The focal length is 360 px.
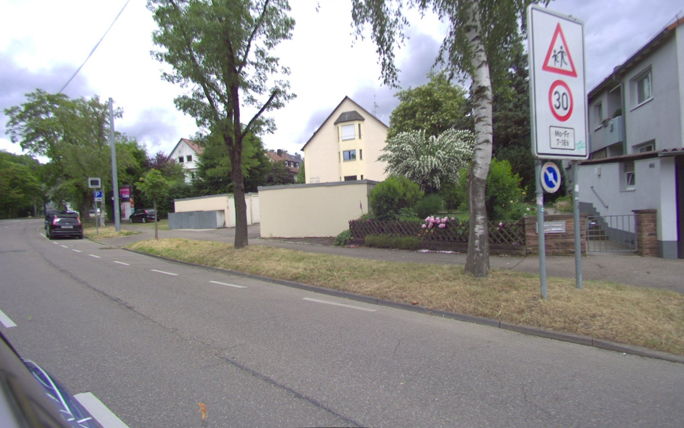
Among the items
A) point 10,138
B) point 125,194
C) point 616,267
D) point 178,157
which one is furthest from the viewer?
point 178,157

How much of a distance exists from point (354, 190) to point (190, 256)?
280 inches

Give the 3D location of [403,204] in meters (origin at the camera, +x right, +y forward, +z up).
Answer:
(2.81, 15.03, 0.35)

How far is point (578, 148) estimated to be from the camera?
16.7 feet

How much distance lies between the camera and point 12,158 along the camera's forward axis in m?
78.2

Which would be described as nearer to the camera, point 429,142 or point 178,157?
point 429,142

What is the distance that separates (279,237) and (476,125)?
12.5 m

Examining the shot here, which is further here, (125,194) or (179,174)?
(179,174)

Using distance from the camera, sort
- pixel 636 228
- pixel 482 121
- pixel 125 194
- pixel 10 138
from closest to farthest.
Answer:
pixel 482 121 → pixel 636 228 → pixel 10 138 → pixel 125 194

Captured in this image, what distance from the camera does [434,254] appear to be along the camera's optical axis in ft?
33.5

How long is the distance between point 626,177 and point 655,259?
3202 mm

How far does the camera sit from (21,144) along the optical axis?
114 ft

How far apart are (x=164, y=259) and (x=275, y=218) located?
225 inches

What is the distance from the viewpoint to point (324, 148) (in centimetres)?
4027

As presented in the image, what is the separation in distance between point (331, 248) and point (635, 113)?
13775mm

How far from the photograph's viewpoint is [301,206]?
54.6ft

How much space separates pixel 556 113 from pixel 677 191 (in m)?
5.45

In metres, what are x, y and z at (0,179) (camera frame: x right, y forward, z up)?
(-64.23, 68.02, 6.20)

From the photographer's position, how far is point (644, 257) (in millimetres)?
7964

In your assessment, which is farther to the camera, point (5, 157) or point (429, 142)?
point (5, 157)

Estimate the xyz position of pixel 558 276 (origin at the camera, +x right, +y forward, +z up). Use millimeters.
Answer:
(3962, 6339, -1105)

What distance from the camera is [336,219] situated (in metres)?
15.9

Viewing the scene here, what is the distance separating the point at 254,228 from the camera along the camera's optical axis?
25082mm
